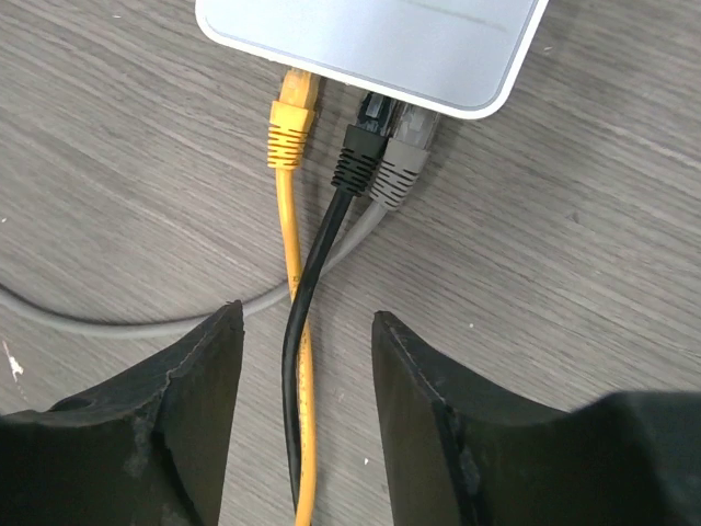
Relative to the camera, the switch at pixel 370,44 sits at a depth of 142 mm.
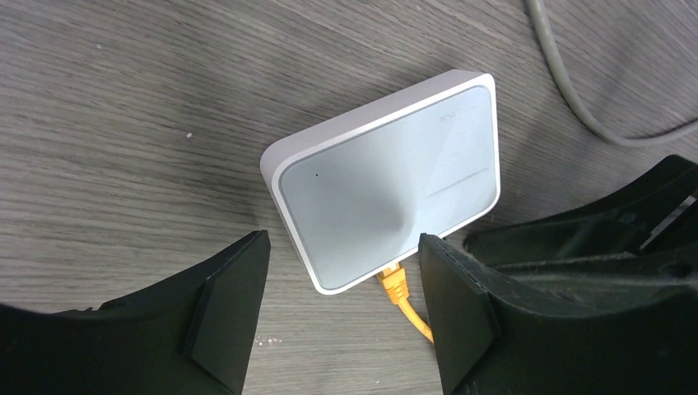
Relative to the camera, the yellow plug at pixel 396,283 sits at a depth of 181 mm.
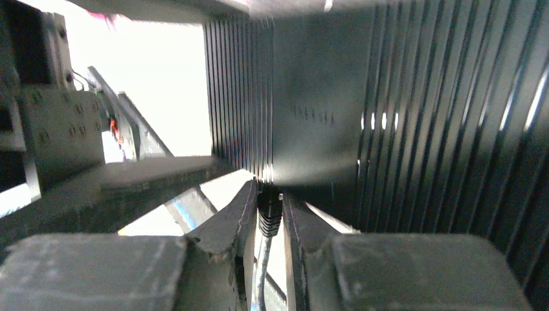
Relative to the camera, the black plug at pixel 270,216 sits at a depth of 132 mm.
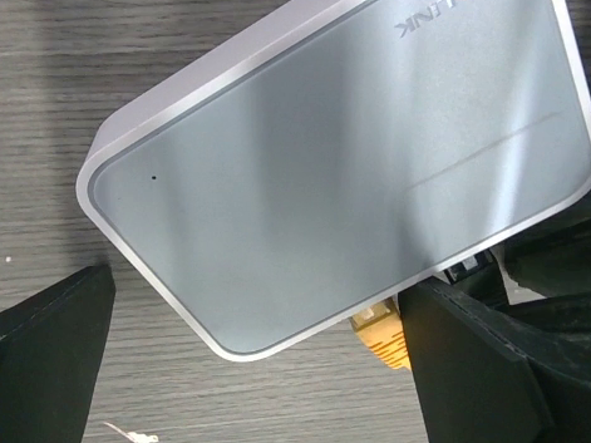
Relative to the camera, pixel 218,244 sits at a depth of 122 mm.
